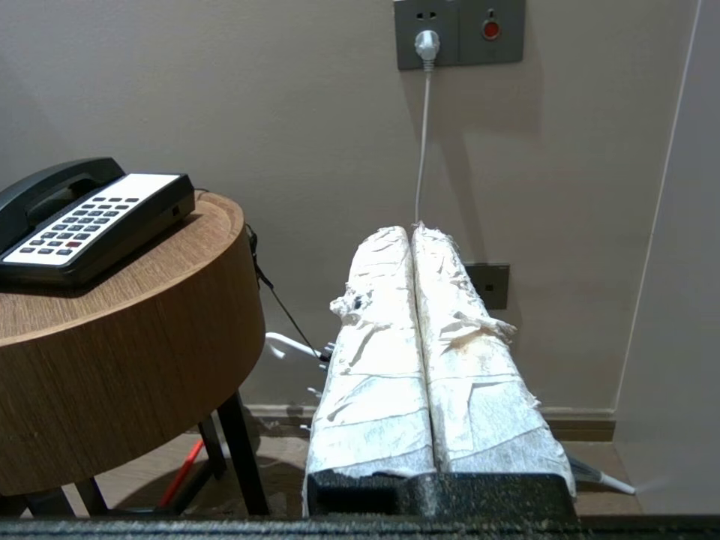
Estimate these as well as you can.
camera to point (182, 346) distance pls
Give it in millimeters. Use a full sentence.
The estimated depth of point (182, 346) from the camera is 465 mm.
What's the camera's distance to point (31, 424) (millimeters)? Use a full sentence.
From where the picture was taken, point (31, 424) is about 408 mm away.
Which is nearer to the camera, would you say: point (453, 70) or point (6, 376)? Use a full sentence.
Of point (453, 70) and point (6, 376), the lower depth value goes to point (6, 376).
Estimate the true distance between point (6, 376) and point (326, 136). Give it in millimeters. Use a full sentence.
The direct distance between point (6, 376) and point (326, 136) works out to 516 mm.
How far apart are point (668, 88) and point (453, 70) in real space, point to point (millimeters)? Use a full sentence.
The distance separating point (668, 88) and point (453, 70) is roughly 295 mm.
